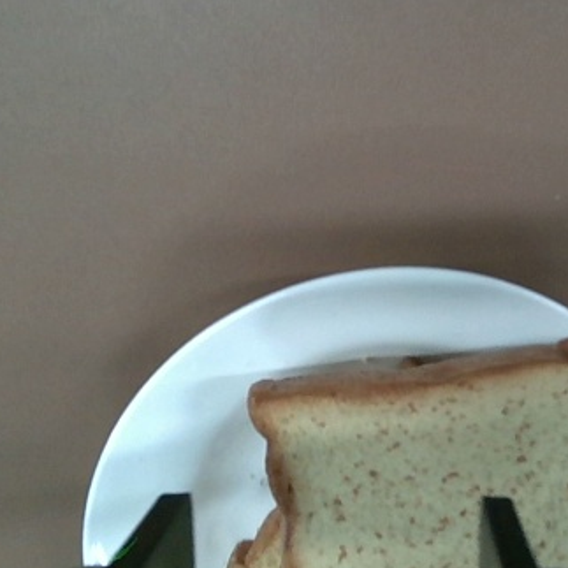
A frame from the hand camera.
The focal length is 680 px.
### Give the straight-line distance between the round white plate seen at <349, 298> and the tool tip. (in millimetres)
The gap is 81 mm.

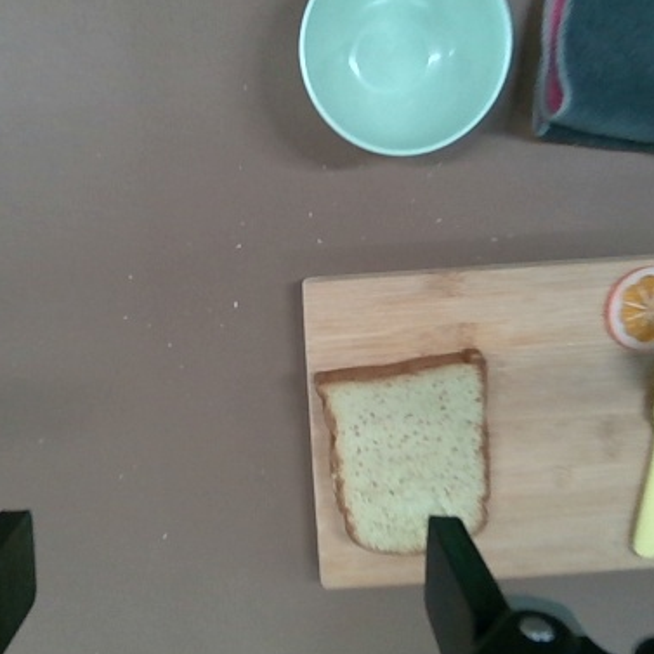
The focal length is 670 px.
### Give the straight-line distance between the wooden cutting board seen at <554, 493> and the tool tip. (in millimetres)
The gap is 395 mm.

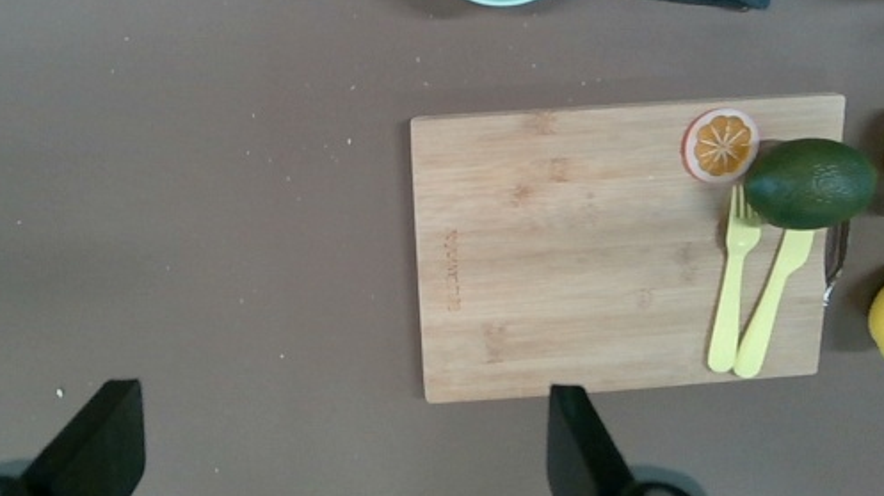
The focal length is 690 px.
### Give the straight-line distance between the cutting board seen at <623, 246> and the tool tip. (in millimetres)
The gap is 416 mm.

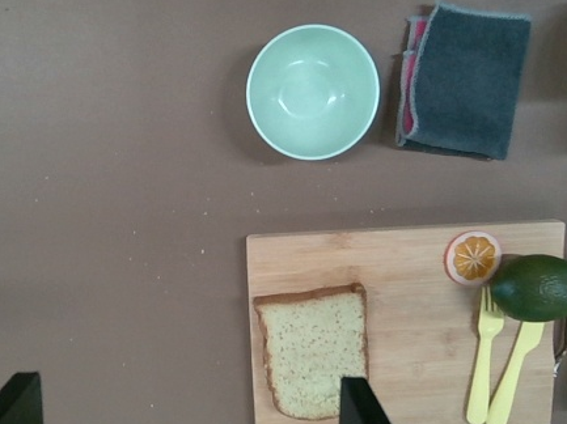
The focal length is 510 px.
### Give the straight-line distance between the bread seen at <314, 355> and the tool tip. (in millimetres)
The gap is 395 mm.

